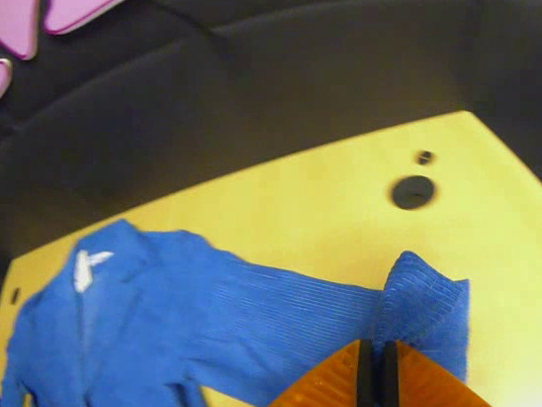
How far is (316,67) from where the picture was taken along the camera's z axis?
0.347 meters

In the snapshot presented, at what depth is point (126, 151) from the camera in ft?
1.411

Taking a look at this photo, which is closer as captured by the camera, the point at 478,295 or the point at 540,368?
the point at 540,368

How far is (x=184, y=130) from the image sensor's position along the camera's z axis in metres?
0.412

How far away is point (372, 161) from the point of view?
1.249ft

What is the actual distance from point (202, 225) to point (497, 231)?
351mm

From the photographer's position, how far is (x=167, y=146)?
430 millimetres

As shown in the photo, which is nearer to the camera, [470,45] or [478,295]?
[478,295]

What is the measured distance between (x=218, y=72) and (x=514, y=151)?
495 millimetres

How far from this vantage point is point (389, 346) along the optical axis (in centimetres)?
12.1

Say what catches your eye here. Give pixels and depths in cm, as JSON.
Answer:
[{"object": "blue button-front jacket", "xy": [125, 343], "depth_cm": 30.8}]

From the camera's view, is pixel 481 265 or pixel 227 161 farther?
pixel 227 161

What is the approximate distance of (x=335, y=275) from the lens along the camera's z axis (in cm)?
28.1

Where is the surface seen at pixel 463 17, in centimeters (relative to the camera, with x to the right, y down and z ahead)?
(21.4, -27.3, 27.4)

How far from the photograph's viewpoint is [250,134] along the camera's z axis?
424 millimetres

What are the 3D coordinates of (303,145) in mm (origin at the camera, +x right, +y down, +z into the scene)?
(43, -94, 442)

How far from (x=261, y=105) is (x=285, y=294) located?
259mm

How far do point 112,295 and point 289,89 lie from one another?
369mm
